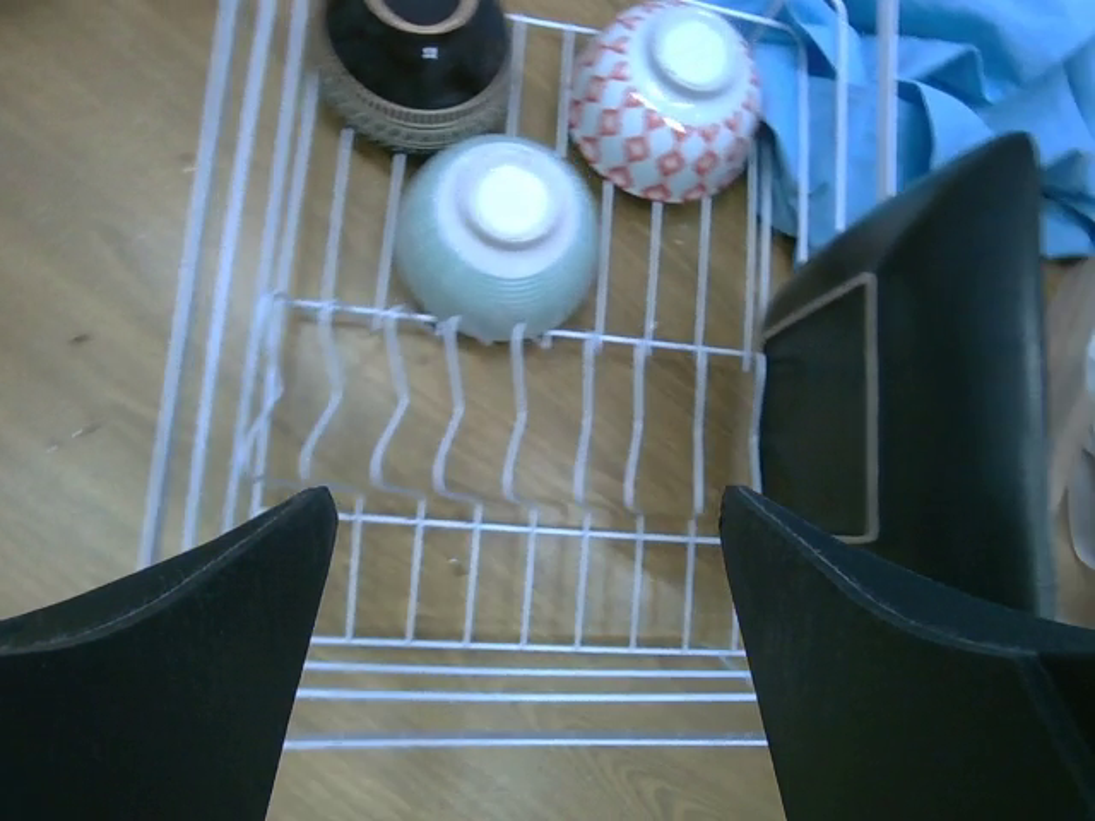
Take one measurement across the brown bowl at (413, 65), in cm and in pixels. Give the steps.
Actual size ~ 9.6 cm
Opposite edges: (322, 76), (509, 76)
Size in pixels = 509 - 322 = 187 px
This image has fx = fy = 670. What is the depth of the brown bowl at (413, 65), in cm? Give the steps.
Depth = focal length * actual size / size in pixels = 670 * 9.6 / 187 = 34.4 cm
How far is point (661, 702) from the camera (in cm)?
38.7
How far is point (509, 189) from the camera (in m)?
0.317
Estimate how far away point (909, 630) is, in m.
0.070
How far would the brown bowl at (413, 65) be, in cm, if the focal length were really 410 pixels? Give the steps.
Depth = focal length * actual size / size in pixels = 410 * 9.6 / 187 = 21.0 cm
